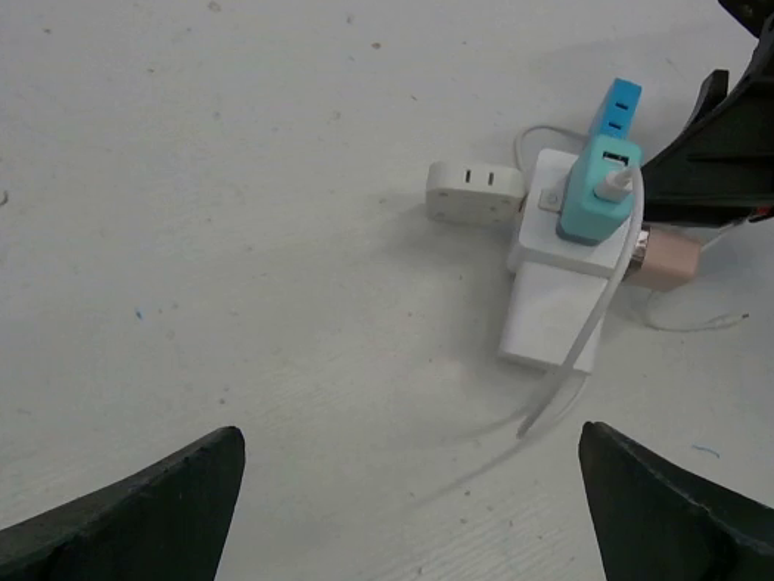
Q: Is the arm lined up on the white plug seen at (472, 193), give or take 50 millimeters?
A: No
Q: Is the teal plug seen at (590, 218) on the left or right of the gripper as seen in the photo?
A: Right, I think.
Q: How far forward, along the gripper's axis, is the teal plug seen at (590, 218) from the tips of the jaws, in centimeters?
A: 15 centimeters along the approach axis.
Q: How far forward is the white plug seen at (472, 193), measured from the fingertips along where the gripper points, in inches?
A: Close to 8 inches.
